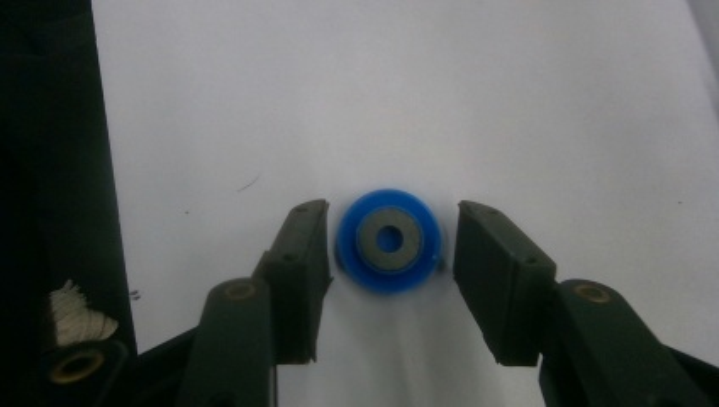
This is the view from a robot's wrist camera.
**What's the camera's distance to the spot at (521,197)?
[A] 11.2 centimeters
[B] 7.5 centimeters**
A

**How far is the spot at (350,68) from me, looking through this camera?
[A] 11.8 centimeters
[B] 21.3 centimeters**
A

**How far is the blue disc at (387,238) from where the picture was taken?
[A] 15.6 centimeters
[B] 22.9 centimeters
[C] 10.6 centimeters
[D] 7.2 centimeters**
C

**Find the distance between the spot at (694,263) and the camera.
[A] 1.3 centimeters
[B] 10.8 centimeters
[C] 2.6 centimeters
[D] 5.3 centimeters**
B

**What's the depth of the spot at (709,290) in this frame?
[A] 10.7 centimeters
[B] 16.8 centimeters**
A

**how far away is the spot at (441,275) from the camera in this shot
[A] 11.0 centimeters
[B] 6.5 centimeters
[C] 18.4 centimeters
[D] 3.9 centimeters**
A

**How far back from the spot at (565,173) is the spot at (68,102) along the optical axis?
[A] 39.2 centimeters
[B] 6.6 centimeters
[C] 21.7 centimeters
[D] 12.0 centimeters**
B

**So how far is the spot at (441,275) from the blue disc at (387,238)?**
2.1 centimeters.

